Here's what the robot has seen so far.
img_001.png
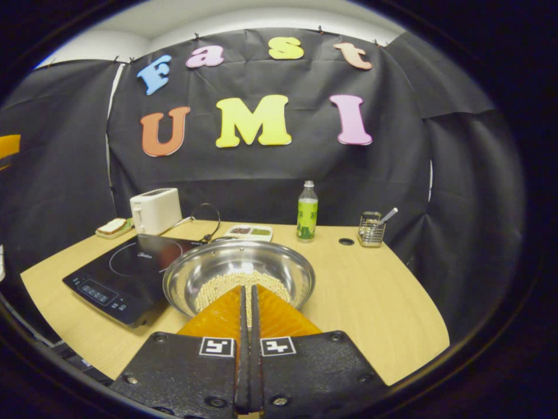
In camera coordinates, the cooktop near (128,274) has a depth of 275 mm.
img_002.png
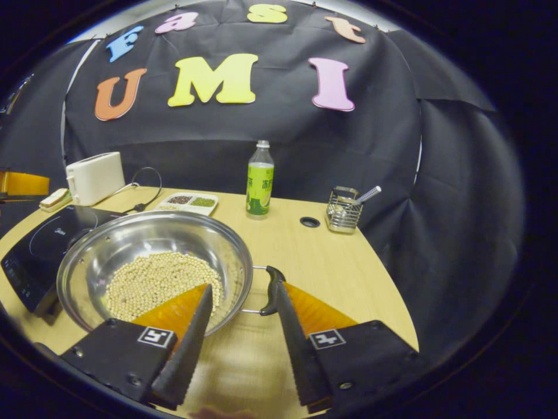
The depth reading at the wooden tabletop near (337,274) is 315 mm.
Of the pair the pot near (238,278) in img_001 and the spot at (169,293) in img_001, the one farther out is the pot near (238,278) in img_001.
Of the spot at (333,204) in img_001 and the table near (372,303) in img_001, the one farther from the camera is the spot at (333,204) in img_001.
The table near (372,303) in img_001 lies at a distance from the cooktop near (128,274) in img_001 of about 516 mm.
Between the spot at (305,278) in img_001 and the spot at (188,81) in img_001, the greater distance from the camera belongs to the spot at (188,81) in img_001.
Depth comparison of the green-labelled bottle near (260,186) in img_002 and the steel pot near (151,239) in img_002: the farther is the green-labelled bottle.
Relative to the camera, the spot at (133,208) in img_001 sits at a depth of 503 mm.
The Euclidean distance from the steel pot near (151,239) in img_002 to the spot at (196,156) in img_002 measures 487 mm.
